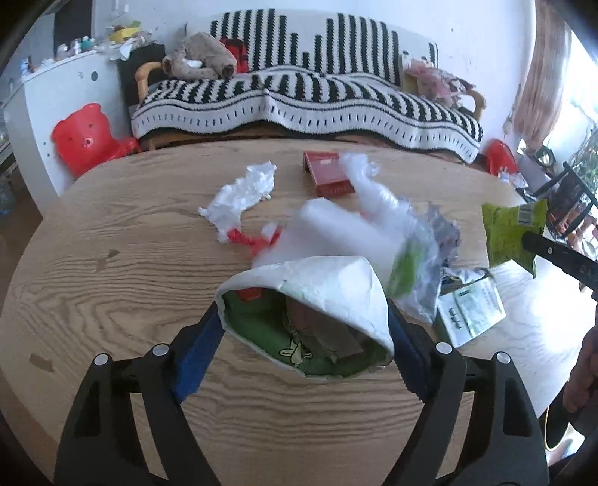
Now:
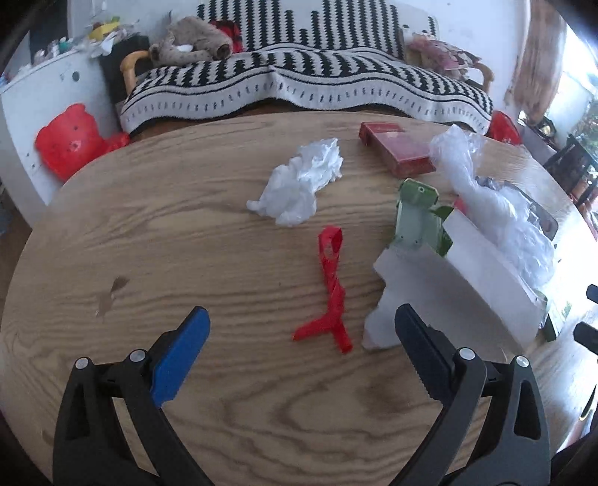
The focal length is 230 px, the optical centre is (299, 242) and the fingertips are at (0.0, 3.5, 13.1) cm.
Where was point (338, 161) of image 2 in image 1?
[270, 184]
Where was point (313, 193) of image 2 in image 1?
[241, 210]
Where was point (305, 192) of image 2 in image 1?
[236, 209]
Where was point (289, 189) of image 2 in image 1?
[226, 206]
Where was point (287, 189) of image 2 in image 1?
[225, 206]
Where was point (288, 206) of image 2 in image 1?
[223, 219]
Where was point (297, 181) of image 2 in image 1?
[232, 199]
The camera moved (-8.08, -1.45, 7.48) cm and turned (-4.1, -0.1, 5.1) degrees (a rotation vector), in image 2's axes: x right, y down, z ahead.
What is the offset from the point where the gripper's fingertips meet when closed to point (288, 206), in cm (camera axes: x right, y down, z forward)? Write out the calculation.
In image 1: (223, 219)
Lens distortion: too large to triangulate
Estimated depth ≈ 16.7 cm
Right of the camera = (x - centre x) · depth / focal length = (288 - 299) · 16.7 / 230 = -0.8 cm
Down from the camera = (y - centre y) · depth / focal length = (206 - 242) · 16.7 / 230 = -2.6 cm
From the fingertips = (right, down, depth) - fingertips = (-0.8, -2.6, 16.7) - (0.0, 3.5, 13.1) = (-0.8, -6.1, 3.6) cm
Would closing now pinch that exact spot? no
